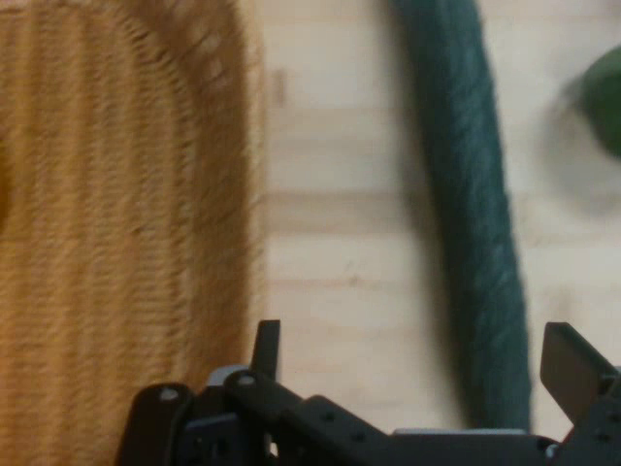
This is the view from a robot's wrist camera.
the point at (484,323) distance from lens (centimeters) = 27.4
depth at the point at (179,379) (centimeters) = 29.3
the point at (93,219) observed depth (centimeters) = 30.8
nearer to lens (the point at (243,99) / the point at (296,243)) = point at (243,99)
